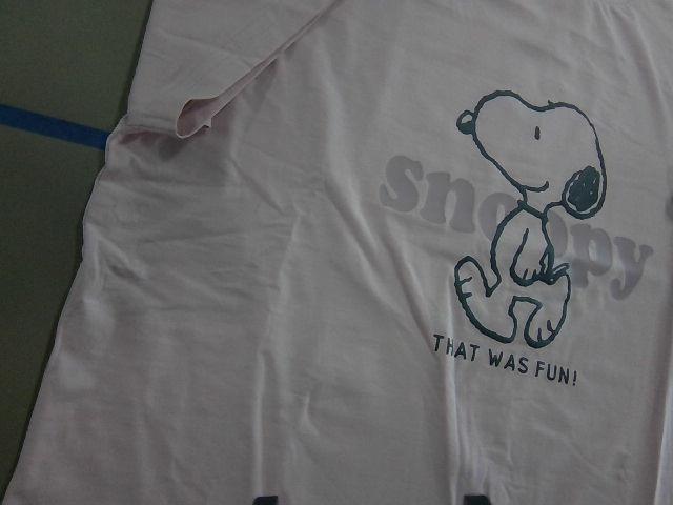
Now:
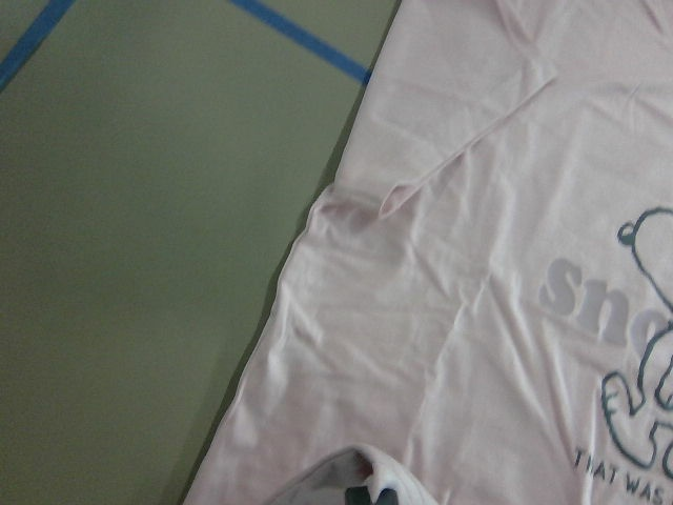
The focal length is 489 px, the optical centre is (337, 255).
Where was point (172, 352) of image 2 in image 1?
out of view
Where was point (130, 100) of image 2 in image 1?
out of view
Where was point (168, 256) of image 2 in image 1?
out of view
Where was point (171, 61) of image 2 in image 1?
out of view
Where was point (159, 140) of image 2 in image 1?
out of view
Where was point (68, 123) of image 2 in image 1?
out of view
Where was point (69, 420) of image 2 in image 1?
out of view
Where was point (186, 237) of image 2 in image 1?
out of view
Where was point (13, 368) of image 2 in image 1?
out of view
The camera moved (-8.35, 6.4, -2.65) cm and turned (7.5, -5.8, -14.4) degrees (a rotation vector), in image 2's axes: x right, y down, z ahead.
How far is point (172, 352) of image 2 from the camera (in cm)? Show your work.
Same point in image 1: out of view, so can't triangulate
Depth by eye ≈ 24.7 cm
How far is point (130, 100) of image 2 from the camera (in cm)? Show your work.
Same point in image 1: out of view, so can't triangulate
Depth by eye ≈ 26.3 cm
